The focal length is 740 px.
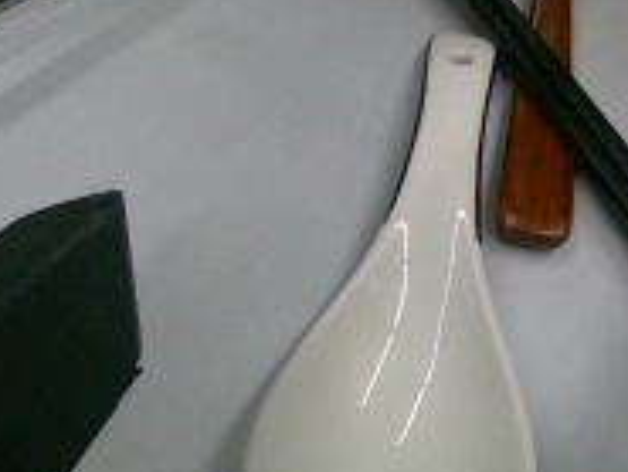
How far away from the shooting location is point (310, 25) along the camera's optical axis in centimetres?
18.9

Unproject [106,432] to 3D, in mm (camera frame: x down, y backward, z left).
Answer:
(33, -134, 34)

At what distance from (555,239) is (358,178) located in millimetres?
45

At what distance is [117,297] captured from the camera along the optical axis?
3.38 inches

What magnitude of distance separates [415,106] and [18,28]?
10.0cm

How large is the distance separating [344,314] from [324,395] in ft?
0.053

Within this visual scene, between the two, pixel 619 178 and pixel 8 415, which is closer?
pixel 8 415

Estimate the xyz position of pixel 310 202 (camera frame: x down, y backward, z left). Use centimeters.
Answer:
(-0.7, -15.9, 0.0)

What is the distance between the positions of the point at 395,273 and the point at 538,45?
0.234ft

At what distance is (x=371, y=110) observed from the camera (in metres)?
0.173

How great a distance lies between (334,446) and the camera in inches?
4.45

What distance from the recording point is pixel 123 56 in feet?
0.604

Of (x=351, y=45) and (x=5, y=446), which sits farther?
(x=351, y=45)

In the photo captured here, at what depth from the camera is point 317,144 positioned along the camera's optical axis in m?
0.168

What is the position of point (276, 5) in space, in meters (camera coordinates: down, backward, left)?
(-0.061, -0.193, 0.009)

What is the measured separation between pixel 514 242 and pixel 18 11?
13.6 centimetres

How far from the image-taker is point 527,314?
14.2cm

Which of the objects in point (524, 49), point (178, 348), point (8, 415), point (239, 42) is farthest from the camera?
point (239, 42)

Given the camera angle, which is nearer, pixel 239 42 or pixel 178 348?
pixel 178 348

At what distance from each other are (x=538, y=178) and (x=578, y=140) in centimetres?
1.3

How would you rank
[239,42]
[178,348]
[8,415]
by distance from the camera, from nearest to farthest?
1. [8,415]
2. [178,348]
3. [239,42]

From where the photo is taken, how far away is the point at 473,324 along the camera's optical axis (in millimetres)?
129

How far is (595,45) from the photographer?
18.3 cm
